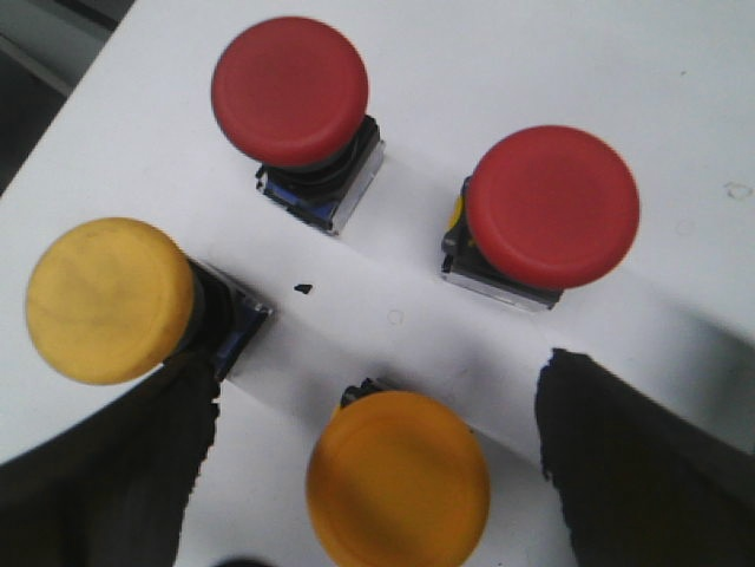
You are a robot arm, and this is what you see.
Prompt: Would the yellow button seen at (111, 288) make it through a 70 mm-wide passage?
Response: yep

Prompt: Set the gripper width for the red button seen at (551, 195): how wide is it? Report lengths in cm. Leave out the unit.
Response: 3.8

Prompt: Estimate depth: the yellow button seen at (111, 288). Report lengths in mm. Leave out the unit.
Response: 130

